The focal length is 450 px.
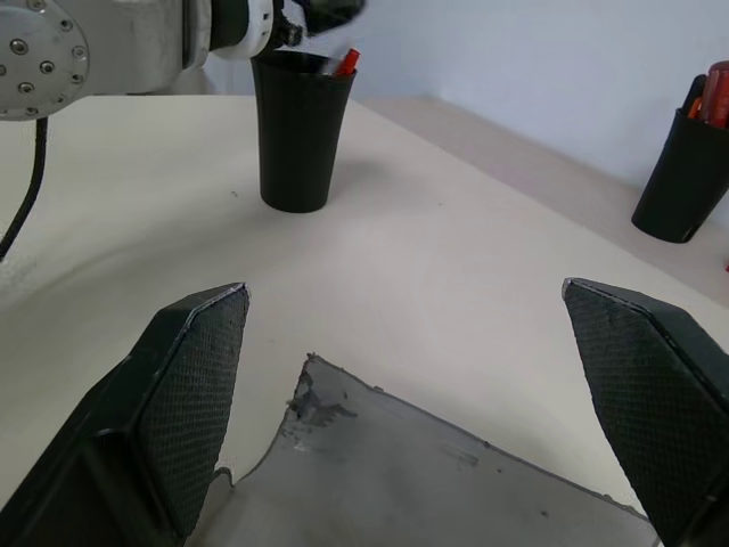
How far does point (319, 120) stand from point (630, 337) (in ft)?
0.955

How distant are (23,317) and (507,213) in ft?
1.259

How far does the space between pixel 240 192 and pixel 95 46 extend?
208mm

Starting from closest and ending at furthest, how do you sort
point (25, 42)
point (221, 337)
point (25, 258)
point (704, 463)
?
point (704, 463) → point (221, 337) → point (25, 42) → point (25, 258)

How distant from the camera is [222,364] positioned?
8.6 cm

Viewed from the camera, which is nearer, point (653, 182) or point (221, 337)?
point (221, 337)

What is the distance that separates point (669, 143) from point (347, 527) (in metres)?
0.443

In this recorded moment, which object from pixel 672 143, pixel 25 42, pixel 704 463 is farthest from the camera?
pixel 672 143

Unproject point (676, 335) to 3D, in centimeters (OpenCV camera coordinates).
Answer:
(4.8, 0.9, 6.8)

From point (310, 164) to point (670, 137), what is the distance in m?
0.337

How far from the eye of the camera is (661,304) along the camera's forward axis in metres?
0.075

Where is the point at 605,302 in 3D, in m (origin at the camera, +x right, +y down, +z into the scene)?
(0.047, 0.006, 0.085)

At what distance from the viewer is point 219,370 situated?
84 mm

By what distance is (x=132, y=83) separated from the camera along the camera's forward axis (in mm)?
203

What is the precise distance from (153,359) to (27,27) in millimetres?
174

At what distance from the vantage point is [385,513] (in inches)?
6.56

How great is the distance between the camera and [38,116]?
18.6 cm

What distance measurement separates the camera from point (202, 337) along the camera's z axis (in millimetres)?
76

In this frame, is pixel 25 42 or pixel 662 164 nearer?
pixel 25 42

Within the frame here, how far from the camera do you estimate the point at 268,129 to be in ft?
1.093

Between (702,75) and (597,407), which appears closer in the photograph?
(597,407)

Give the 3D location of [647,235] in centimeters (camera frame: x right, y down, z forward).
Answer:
(28.2, -3.7, 43.6)

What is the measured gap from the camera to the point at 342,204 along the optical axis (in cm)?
39.7
